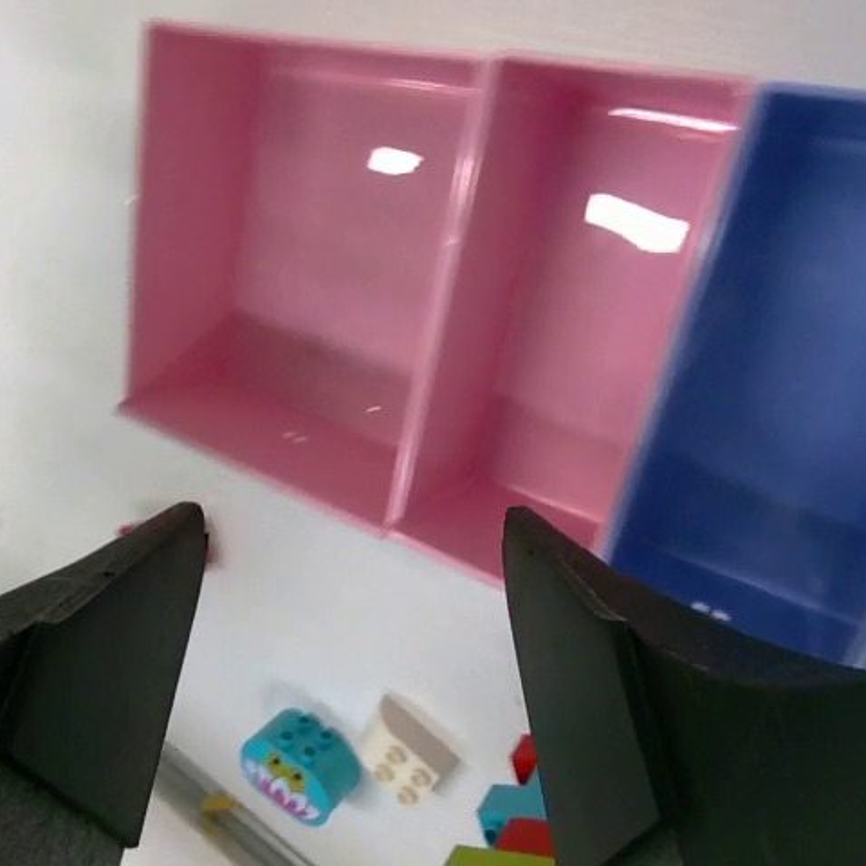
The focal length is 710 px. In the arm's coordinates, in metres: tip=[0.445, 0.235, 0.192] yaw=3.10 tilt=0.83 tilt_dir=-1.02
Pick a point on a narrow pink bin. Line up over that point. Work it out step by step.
Narrow pink bin: pixel (561, 325)
Where the gripper would land: (582, 403)
Gap right in the picture ≈ -0.009 m
Gap up in the picture ≈ 0.031 m
Picture right, in the arm's axes = (cos(yaw), sin(yaw)) = (cos(3.10), sin(3.10)) = (-0.999, 0.042)
Picture up, in the arm's axes = (-sin(yaw), cos(yaw)) = (-0.042, -0.999)
Move = gap right × picture right + gap up × picture up = -0.009 × (-0.999, 0.042) + 0.031 × (-0.042, -0.999) = (0.008, -0.031) m
Target = tip + move = (0.445, 0.235) + (0.008, -0.031) = (0.453, 0.204) m
Length of the move = √(0.008² + (-0.031)²) = 0.032 m
Lined up before the move (within 0.02 m)? 0.032 ≥ 0.02, so no
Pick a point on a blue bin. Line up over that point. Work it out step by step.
Blue bin: pixel (796, 379)
Where the gripper would land: (582, 403)
Gap right in the picture ≈ 0.074 m
Gap up in the picture ≈ 0.015 m
Picture right, in the arm's axes = (cos(yaw), sin(yaw)) = (cos(3.10), sin(3.10)) = (-0.999, 0.042)
Picture up, in the arm's axes = (-sin(yaw), cos(yaw)) = (-0.042, -0.999)
Move = gap right × picture right + gap up × picture up = 0.074 × (-0.999, 0.042) + 0.015 × (-0.042, -0.999) = (-0.075, -0.012) m
Target = tip + move = (0.445, 0.235) + (-0.075, -0.012) = (0.370, 0.223) m
Length of the move = √((-0.075)² + (-0.012)²) = 0.076 m
Lined up before the move (within 0.02 m)? 0.076 ≥ 0.02, so no
